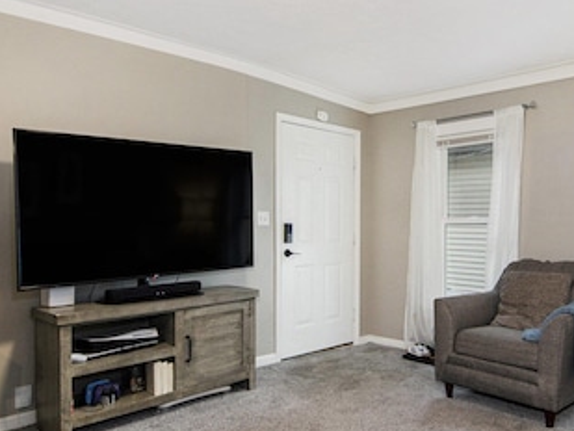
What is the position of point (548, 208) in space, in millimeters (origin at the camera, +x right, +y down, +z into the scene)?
(2053, -51, 3851)

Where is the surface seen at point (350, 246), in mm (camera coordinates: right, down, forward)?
(648, 302, 5180)

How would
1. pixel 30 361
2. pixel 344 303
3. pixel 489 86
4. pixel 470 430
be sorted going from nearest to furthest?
1. pixel 470 430
2. pixel 30 361
3. pixel 489 86
4. pixel 344 303

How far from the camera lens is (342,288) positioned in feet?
16.8

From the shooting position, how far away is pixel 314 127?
4845mm

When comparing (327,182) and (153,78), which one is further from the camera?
(327,182)

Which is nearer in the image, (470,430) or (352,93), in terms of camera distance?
(470,430)

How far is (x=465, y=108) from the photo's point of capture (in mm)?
4511

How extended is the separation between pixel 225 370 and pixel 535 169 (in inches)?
109

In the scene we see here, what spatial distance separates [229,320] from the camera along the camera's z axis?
148 inches

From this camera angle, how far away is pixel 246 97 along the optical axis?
171 inches

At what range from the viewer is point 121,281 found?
141 inches

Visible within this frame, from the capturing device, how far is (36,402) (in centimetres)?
340

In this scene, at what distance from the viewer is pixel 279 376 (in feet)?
13.7

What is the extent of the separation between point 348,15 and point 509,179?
1889 millimetres

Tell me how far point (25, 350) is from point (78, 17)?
2019mm

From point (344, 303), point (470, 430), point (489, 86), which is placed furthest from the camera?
point (344, 303)

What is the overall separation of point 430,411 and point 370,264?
2.16m

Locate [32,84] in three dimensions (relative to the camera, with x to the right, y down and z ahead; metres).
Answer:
(-1.44, -0.77, 3.44)

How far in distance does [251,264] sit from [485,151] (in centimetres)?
223

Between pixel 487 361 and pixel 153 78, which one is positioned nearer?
pixel 487 361

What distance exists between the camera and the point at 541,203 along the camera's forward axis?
390 cm

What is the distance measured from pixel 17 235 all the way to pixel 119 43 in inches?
56.2
